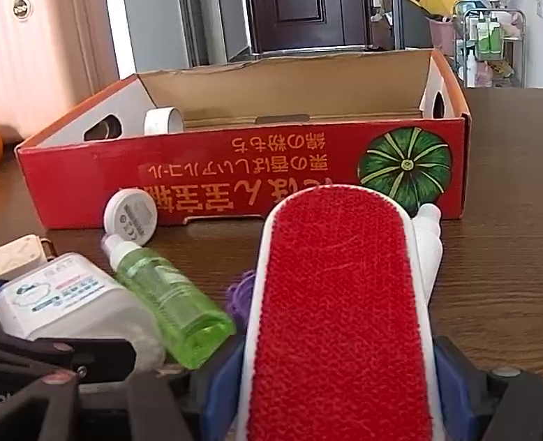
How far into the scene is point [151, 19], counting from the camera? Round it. 305 cm
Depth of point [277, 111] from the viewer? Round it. 55 cm
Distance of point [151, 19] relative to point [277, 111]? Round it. 286 cm
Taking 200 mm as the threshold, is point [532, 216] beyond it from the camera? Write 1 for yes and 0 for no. 1
